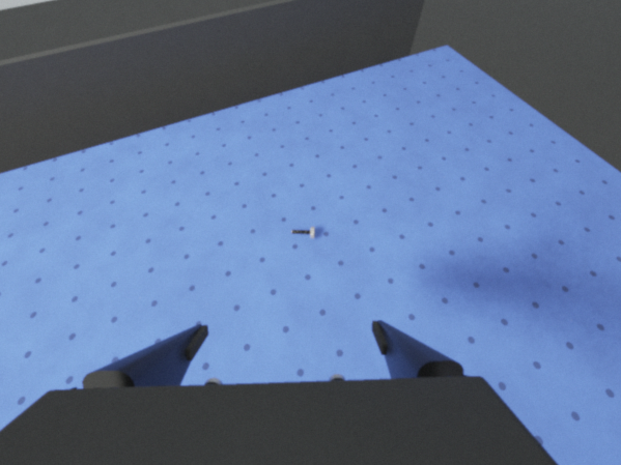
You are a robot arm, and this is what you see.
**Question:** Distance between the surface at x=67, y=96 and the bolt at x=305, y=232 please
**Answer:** Roughly 62.3cm.

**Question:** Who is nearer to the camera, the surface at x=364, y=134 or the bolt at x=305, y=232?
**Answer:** The bolt at x=305, y=232.

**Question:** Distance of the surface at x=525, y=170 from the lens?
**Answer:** Roughly 40.7cm.

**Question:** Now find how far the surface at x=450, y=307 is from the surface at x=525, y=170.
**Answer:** Roughly 30.4cm.

